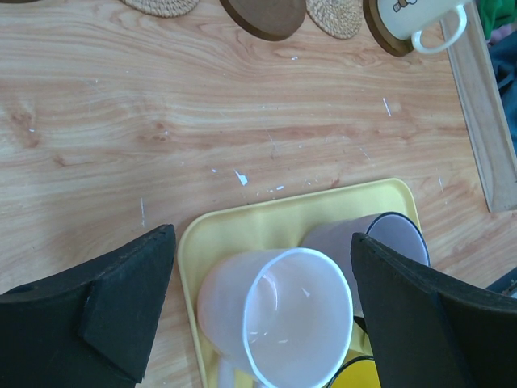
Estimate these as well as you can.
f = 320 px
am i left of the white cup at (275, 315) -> Yes.
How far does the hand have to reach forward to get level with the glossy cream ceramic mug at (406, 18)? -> 37.5cm.
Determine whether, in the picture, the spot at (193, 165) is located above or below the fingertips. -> Above.
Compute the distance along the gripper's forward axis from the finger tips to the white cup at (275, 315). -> 1.3cm.
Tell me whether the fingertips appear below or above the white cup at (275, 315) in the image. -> Above.
